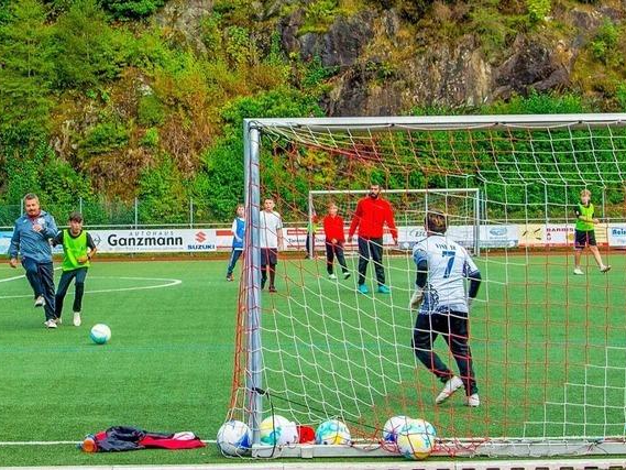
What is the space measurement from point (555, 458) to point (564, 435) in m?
0.86

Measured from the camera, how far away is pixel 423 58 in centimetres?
4719

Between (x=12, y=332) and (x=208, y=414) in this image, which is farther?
(x=12, y=332)

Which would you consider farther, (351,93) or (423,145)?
(351,93)

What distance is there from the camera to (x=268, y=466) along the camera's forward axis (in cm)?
770

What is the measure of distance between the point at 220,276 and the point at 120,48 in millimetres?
23190

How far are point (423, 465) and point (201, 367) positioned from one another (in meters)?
5.12

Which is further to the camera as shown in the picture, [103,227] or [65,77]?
[65,77]

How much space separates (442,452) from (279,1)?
143ft

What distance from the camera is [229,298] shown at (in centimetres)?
2095

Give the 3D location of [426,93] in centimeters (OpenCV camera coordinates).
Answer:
(444, -557, 4650)

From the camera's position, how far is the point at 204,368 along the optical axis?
12369mm

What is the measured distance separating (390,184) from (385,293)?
17.5m

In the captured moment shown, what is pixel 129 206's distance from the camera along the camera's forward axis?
41552 millimetres

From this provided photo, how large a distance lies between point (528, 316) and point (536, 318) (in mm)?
126

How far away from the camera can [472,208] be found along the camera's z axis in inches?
1252

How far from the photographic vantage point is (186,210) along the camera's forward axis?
4194 cm

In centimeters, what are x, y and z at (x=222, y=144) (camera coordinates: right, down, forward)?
(-345, -345, 4543)

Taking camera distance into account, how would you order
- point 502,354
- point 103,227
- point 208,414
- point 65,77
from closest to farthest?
point 208,414
point 502,354
point 103,227
point 65,77

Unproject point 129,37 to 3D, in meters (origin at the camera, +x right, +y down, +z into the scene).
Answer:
(-7.50, -8.04, 48.50)

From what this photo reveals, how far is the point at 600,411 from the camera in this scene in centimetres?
969

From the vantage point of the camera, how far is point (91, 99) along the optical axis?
4773 centimetres

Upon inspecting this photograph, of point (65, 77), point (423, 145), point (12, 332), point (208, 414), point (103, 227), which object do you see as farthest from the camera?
point (65, 77)
